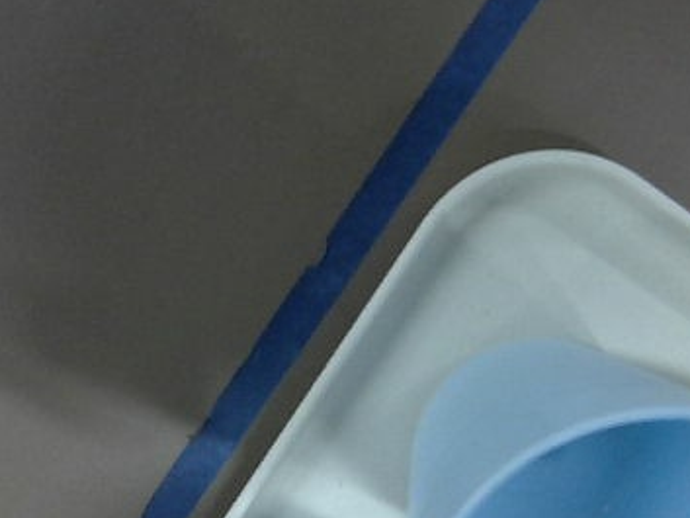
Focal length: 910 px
Query: please estimate depth for the spot at pixel 618,235
Give it in centimeters. Leave out the unit.
Result: 20.9
Query: What's the depth to the spot at pixel 85,511? Give it in centimeters. Leave out the unit.
Result: 21.6
Query: Give me the range from the camera to the spot at pixel 176,260. Give it in centimeters. Leave out the unit.
Result: 20.7
